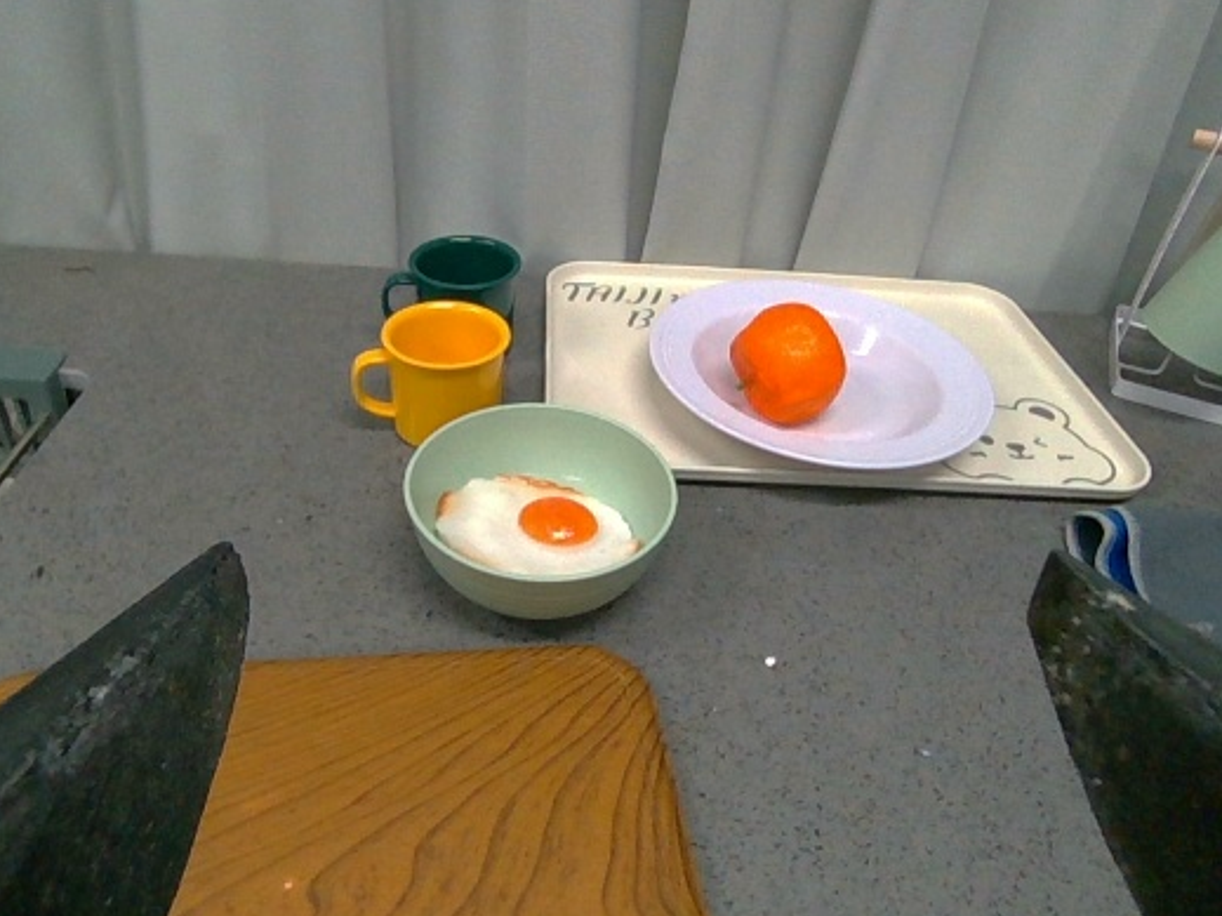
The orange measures 6.6 cm across.
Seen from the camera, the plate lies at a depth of 62.9 cm.
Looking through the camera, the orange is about 57.2 cm away.
